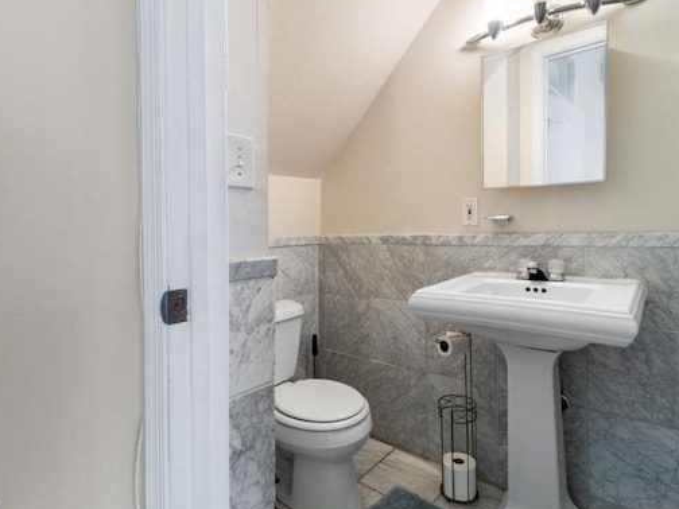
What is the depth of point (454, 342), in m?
1.627
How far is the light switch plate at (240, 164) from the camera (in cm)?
91.6
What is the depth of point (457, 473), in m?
1.636
